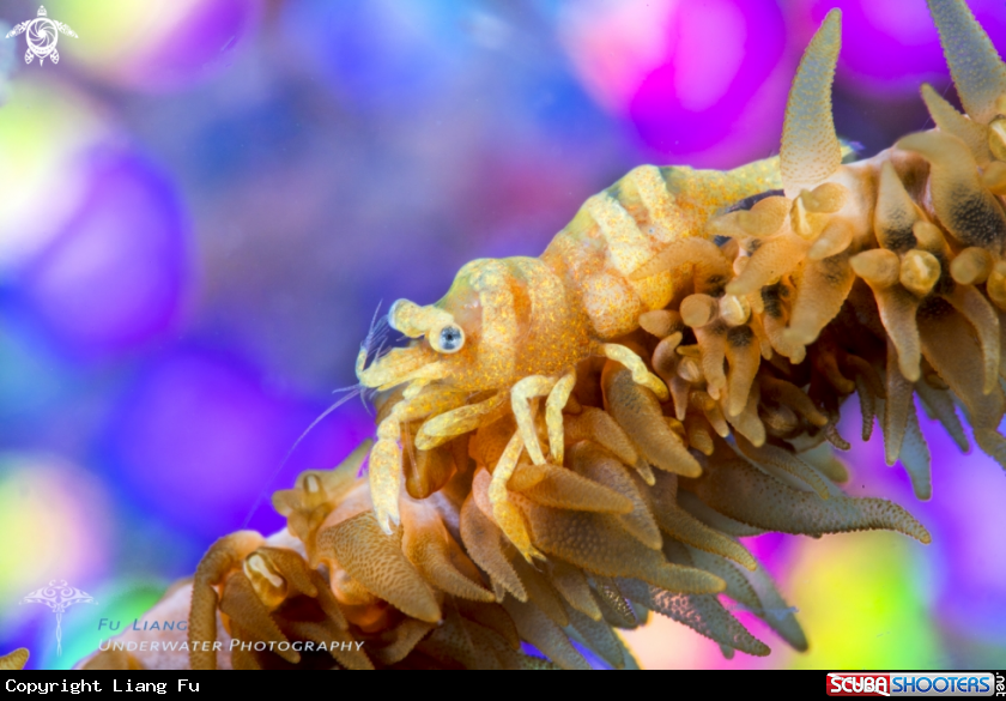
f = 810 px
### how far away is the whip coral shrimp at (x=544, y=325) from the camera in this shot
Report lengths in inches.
Approx. 0.9 in.

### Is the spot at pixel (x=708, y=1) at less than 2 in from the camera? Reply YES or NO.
YES.

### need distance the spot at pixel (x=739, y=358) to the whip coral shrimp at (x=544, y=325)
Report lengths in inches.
Approx. 0.2 in.

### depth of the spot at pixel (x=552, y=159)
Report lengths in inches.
Approx. 1.2 in.

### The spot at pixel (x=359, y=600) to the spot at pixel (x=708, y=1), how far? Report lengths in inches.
Approx. 0.9 in.

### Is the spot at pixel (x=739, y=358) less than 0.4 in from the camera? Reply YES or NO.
NO.

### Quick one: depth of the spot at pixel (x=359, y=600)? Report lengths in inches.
Approx. 0.9 in.

